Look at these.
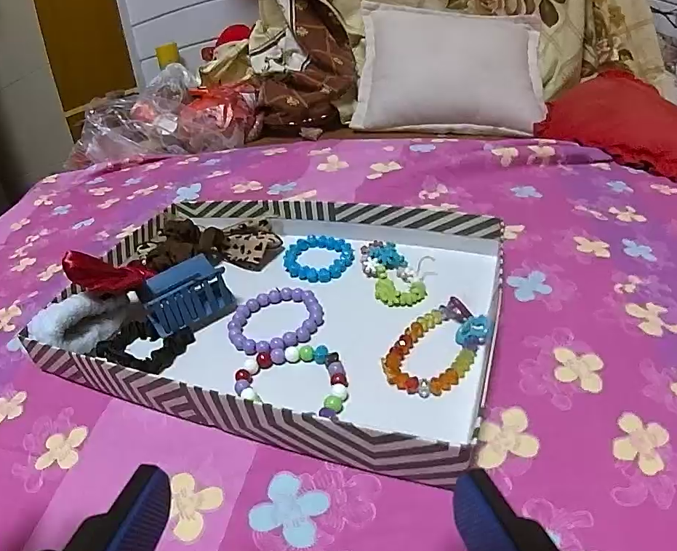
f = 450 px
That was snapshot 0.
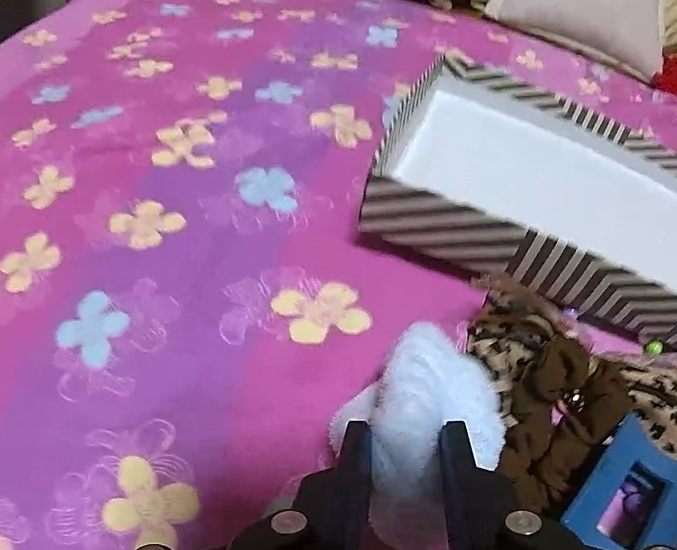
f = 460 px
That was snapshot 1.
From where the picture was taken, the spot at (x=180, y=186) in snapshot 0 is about 627 mm away.
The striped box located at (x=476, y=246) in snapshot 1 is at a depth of 210 mm.
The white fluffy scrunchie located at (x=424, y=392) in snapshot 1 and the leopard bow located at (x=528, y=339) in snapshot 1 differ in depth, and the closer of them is the white fluffy scrunchie.
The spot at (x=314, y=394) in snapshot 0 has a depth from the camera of 248 mm.
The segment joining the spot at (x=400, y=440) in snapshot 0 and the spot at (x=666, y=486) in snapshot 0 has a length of 150 mm.
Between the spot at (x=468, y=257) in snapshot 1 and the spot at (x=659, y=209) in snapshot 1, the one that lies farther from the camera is the spot at (x=659, y=209) in snapshot 1.
